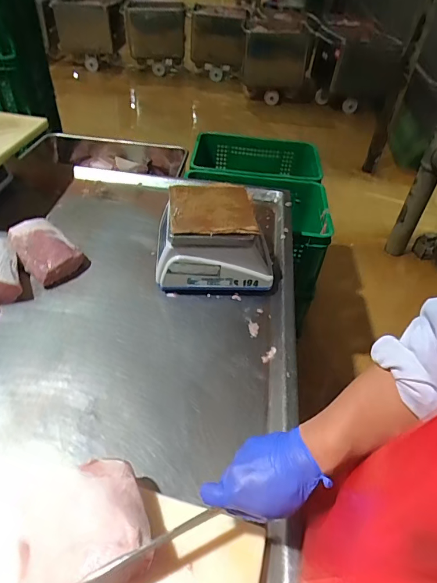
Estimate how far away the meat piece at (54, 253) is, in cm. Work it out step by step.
Opposite edges: (17, 224), (72, 279)
Physical size ≈ 17.5 cm
Size in pixels = √((72 - 17)² + (279 - 224)²) = 78 px
Focal length ≈ 390 px
Depth = focal length × physical size / size in pixels = 390 × 17.5 / 78 = 87.5 cm
